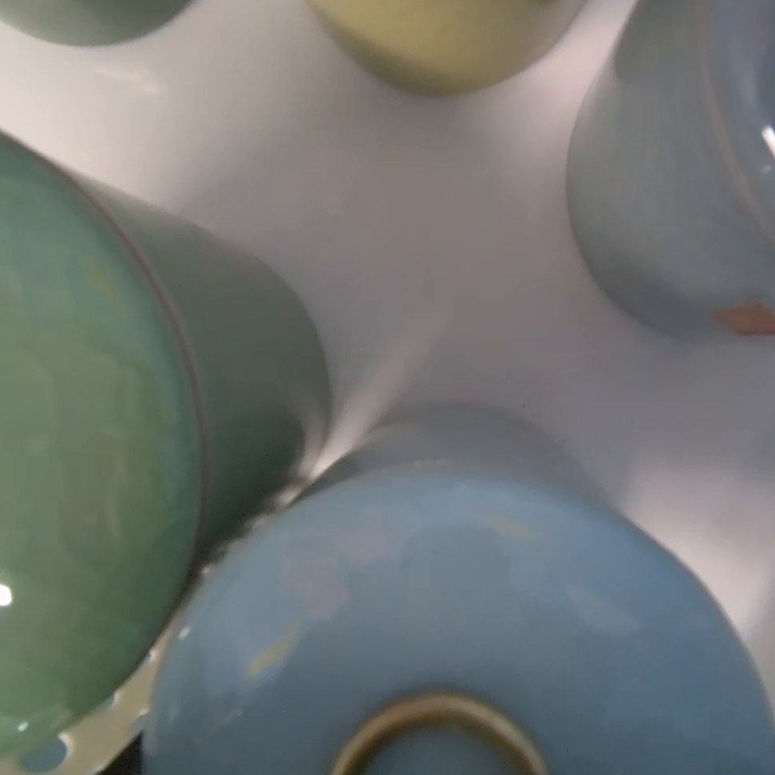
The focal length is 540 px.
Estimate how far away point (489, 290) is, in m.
0.142
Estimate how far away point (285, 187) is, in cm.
13.9
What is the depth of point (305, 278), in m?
0.142
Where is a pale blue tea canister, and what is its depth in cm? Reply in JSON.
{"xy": [383, 664], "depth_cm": 5.7}
